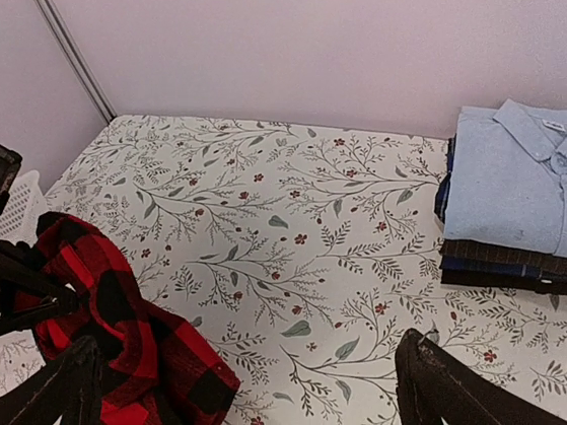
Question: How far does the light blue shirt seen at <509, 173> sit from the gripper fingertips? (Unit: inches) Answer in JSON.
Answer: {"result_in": 13}

